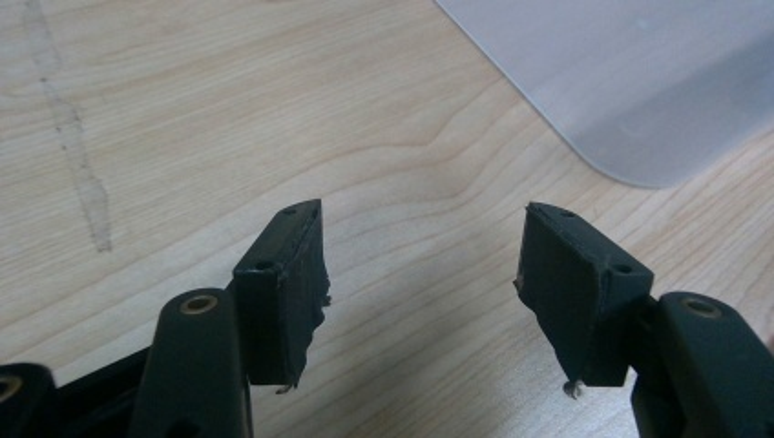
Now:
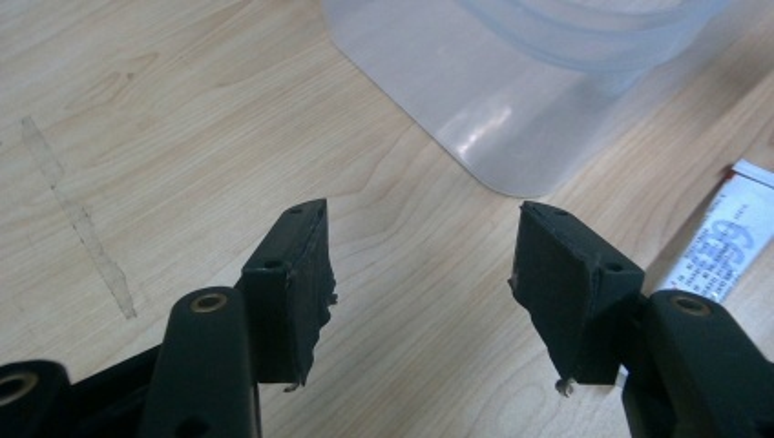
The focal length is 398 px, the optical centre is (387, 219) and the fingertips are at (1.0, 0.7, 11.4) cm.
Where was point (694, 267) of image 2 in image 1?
out of view
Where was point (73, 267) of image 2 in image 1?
[45, 176]
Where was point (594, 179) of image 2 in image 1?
[733, 179]
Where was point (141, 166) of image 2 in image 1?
[157, 74]
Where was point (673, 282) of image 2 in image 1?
out of view
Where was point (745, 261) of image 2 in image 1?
out of view
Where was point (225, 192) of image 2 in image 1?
[254, 119]
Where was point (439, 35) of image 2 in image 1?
out of view
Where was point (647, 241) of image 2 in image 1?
out of view
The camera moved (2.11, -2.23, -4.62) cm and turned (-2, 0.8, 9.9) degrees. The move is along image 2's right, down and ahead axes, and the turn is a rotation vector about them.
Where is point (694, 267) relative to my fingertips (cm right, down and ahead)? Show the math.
Match in image 1: out of view, so can't triangulate
Depth: about 16.1 cm
Right of the camera: about 12.6 cm
Down from the camera: about 2.0 cm
From the fingertips = (right, down, depth) - fingertips = (12.6, 2.0, 16.1) - (1.0, 0.7, 11.4) = (11.6, 1.3, 4.7) cm
Is that point where the fingertips would close? no
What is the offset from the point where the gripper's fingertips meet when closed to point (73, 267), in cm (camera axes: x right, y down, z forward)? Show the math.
Match in image 1: (45, 176)
Lens distortion: small
With the camera's turn undone = (45, 176) rotated by (2, -0.8, -9.9) degrees = (31, 222)
Shift in y = 222 - 267 = -45 px
Pixels from centre = 222 - 219 = 3 px
Depth = (focal length * move down - pixels from centre * move ahead) / shift = (398 * (-2.23) - 3 * (-4.62)) / (-45) = (-887.54 - (-13.86)) / (-45) = -873.68 / (-45) = 19.4 cm
Right of the camera: about -15.5 cm
Down from the camera: about 2.4 cm
From the fingertips = (right, down, depth) - fingertips = (-15.5, 2.4, 19.4) - (1.0, 0.7, 11.4) = (-16.5, 1.7, 8.0) cm
Is that point where the fingertips would close? no
